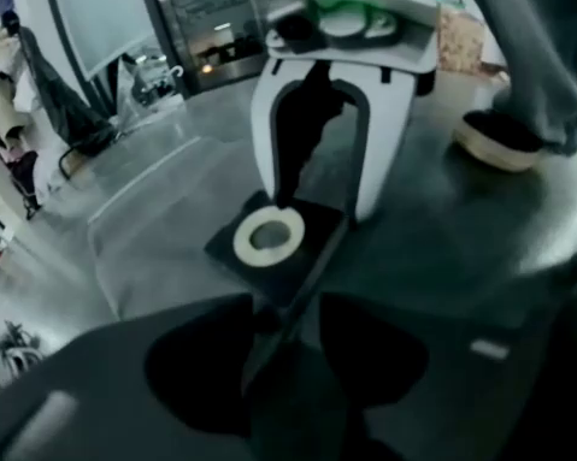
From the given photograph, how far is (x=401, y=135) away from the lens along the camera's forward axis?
7.5 cm

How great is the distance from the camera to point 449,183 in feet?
0.54

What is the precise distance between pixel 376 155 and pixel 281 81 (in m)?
0.08

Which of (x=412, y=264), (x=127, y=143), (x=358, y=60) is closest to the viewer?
(x=358, y=60)

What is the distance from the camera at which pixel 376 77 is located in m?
0.07

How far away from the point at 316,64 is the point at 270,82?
0.109ft

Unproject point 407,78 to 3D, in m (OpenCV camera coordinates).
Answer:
(0.059, -0.071, 0.060)

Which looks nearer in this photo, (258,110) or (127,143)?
(258,110)

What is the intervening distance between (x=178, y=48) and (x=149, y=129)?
89.3 cm

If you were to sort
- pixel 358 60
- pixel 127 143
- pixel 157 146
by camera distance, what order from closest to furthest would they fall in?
pixel 358 60 < pixel 157 146 < pixel 127 143

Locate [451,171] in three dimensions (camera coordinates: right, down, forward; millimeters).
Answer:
(202, -66, 172)

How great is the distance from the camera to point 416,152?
0.20 metres

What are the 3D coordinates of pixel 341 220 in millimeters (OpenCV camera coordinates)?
(43, -7, 145)

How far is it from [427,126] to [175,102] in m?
1.68

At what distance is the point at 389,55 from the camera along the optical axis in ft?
0.19

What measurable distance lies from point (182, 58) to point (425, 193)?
1804mm

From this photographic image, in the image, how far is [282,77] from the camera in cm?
9.0

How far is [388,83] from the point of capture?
0.07 m

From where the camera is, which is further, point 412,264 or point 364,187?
point 412,264

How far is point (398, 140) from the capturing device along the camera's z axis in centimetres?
7.6

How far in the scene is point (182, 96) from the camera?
110.4 cm

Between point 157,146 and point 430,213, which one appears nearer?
point 430,213

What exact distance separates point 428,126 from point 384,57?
0.28 m
